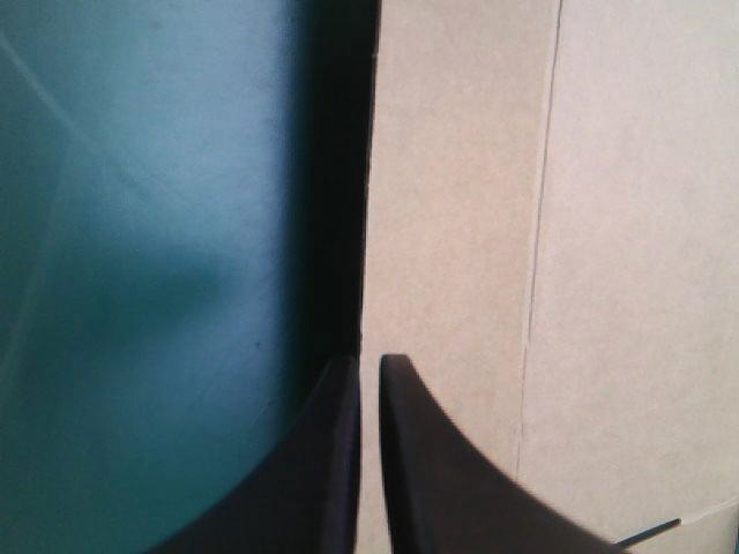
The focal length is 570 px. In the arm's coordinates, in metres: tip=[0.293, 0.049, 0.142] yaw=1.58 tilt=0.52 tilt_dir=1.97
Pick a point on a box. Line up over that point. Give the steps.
Box: pixel (577, 231)
Spot straight below the gripper: (263, 315)
Offset right in the image ≈ 0.136 m
Offset up in the image ≈ 0.015 m
Image right, in the arm's axes = (cos(yaw), sin(yaw)) = (cos(1.58), sin(1.58)) = (-0.009, 1.000)
Image up, in the arm's axes = (-sin(yaw), cos(yaw)) = (-1.000, -0.009)
Move = offset right · image right + offset up · image up = 0.136 · (-0.009, 1.000) + 0.015 · (-1.000, -0.009) = (-0.016, 0.136) m
Goal = tip + move = (0.293, 0.049) + (-0.016, 0.136) = (0.277, 0.185) m
Distance to move = √((-0.016)² + 0.136²) = 0.137 m
Lined up already (within 0.02 m)? 0.137 ≥ 0.02, so no
